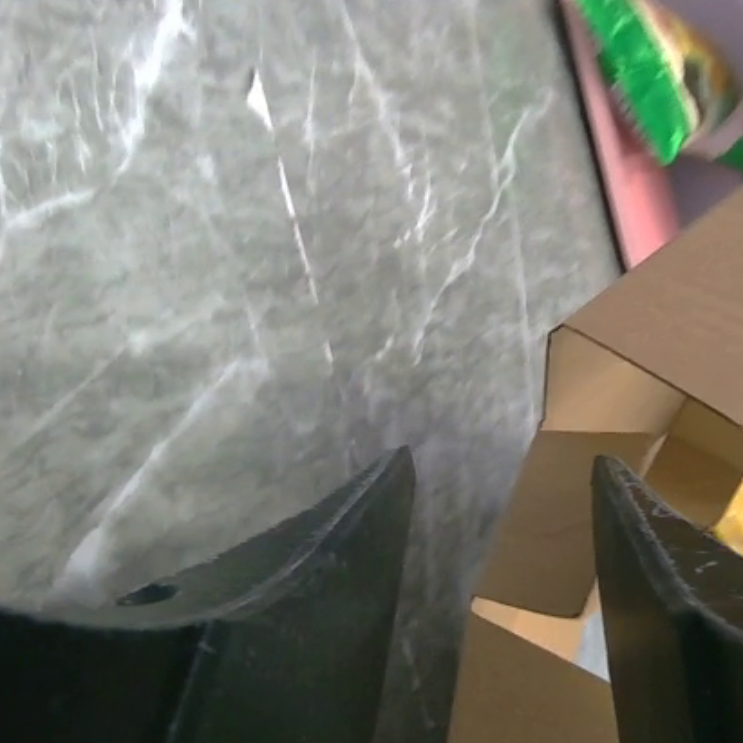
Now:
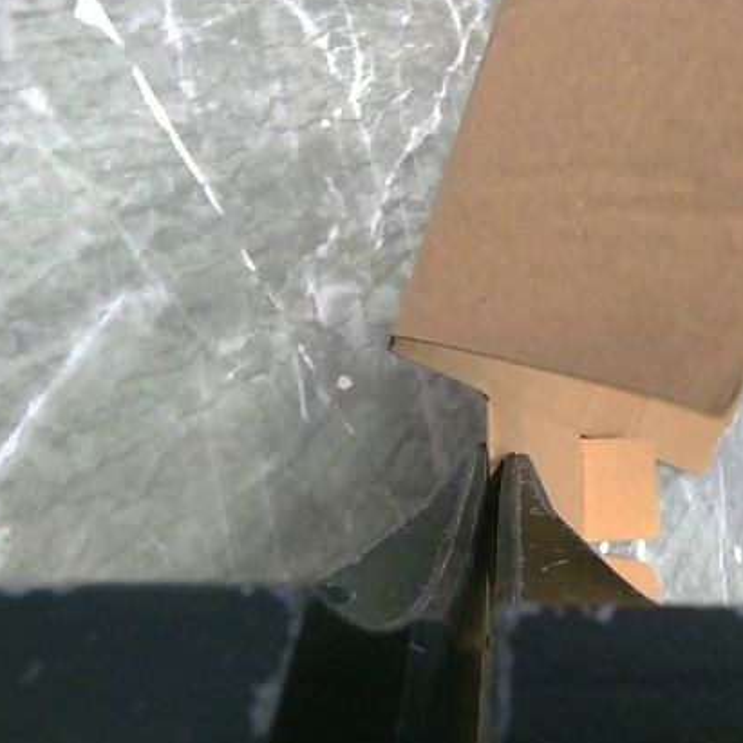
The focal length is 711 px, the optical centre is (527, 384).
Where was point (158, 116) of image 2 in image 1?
[288, 205]
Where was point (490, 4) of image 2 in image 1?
[518, 170]
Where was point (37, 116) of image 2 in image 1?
[204, 182]
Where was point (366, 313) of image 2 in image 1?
[401, 421]
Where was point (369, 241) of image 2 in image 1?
[412, 356]
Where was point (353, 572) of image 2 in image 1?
on the gripper
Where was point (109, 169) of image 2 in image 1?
[246, 243]
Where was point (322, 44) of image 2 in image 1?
[406, 173]
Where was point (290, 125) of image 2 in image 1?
[374, 238]
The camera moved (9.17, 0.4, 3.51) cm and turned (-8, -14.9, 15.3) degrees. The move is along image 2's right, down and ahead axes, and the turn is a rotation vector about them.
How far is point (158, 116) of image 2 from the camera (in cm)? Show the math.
Same point in image 1: (288, 205)
Lens distortion: small
Corrected for the turn = (288, 205) rotated by (8, 14.9, -15.3) degrees = (424, 155)
Disparity in x = 424 - 158 = 266 px
Pixels from centre = 424 - 527 = -103 px
Depth = (focal length * move right - pixels from centre * move ahead) / disparity = (711 * 9.17 - (-103) * 3.51) / 266 = (6519.87 - (-361.53)) / 266 = 6881.4 / 266 = 25.9 cm
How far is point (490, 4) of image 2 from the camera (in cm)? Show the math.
Same point in image 1: (518, 170)
Lens distortion: small
Corrected for the turn = (518, 170) rotated by (8, 14.9, -15.3) degrees = (634, 36)
Disparity in x = 634 - 490 = 144 px
Pixels from centre = 634 - 527 = 107 px
Depth = (focal length * move right - pixels from centre * move ahead) / disparity = (711 * 9.17 - 107 * 3.51) / 144 = (6519.87 - 375.57) / 144 = 6144.3 / 144 = 42.7 cm
